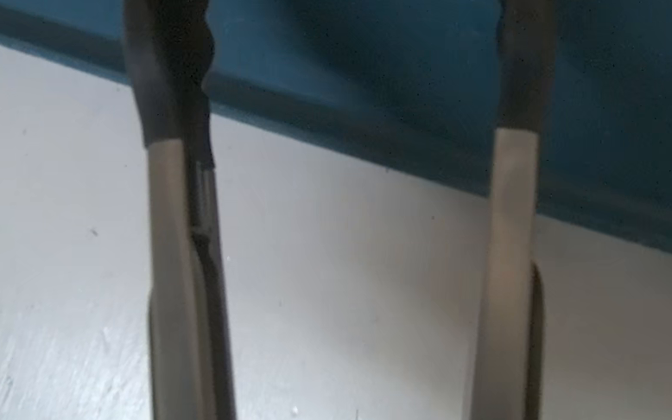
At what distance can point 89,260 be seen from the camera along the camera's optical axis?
0.167m

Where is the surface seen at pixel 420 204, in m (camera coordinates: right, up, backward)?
(0.022, 0.002, -0.153)

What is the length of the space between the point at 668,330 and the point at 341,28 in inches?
4.23

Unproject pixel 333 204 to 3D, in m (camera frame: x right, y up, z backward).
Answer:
(0.000, 0.002, -0.156)

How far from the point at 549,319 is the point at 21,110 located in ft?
0.513

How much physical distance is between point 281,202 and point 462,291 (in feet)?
0.172

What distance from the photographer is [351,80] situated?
0.150 meters

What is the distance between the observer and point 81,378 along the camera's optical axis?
6.65 inches

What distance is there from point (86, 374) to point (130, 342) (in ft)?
0.052

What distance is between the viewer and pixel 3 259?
170 mm

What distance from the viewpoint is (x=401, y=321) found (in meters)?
0.156

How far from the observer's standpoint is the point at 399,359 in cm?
15.6

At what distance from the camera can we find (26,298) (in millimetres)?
170

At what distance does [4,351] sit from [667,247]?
0.179 m

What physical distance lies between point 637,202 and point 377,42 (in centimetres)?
7.4

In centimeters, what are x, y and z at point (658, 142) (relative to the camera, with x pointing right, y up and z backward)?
(7.9, 1.6, -14.2)

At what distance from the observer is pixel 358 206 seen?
155 mm

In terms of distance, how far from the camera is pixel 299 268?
158 mm
